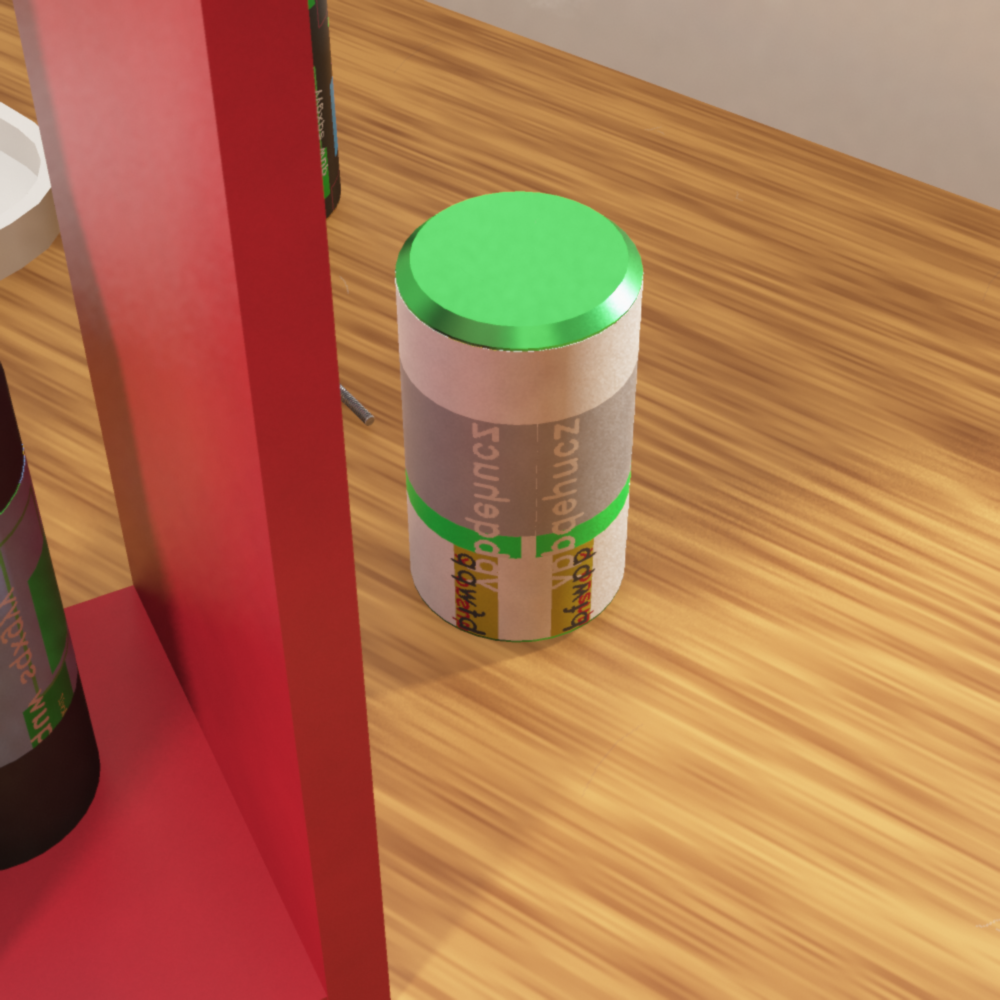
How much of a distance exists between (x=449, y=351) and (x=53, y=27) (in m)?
0.14

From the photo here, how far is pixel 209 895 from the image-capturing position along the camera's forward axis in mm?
485

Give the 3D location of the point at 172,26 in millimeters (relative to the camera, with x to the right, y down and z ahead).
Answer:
(-50, -73, 292)

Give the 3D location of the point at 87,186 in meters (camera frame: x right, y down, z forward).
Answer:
(-0.090, -0.068, 0.412)

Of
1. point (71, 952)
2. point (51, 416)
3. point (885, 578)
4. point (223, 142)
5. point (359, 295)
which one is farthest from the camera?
point (359, 295)

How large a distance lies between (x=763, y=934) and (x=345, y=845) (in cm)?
13.0

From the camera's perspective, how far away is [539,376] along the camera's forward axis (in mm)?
488

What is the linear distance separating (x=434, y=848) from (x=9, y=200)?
0.34 m

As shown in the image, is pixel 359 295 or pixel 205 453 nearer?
pixel 205 453

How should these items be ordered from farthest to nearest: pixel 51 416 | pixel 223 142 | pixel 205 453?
pixel 51 416
pixel 205 453
pixel 223 142

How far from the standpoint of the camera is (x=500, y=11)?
87.9cm

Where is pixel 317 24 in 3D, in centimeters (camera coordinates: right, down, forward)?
(-6.3, -16.4, 65.5)

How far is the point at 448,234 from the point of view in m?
0.51

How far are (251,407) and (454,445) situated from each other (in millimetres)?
187

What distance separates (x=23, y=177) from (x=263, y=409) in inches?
17.35

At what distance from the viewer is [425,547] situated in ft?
1.81

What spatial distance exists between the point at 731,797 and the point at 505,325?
0.15 m

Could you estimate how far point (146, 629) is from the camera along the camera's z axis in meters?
0.55

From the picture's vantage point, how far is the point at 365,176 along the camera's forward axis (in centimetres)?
73.6

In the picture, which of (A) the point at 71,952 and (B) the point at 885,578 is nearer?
(A) the point at 71,952

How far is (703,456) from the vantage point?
624mm

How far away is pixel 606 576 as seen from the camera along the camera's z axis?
560 mm
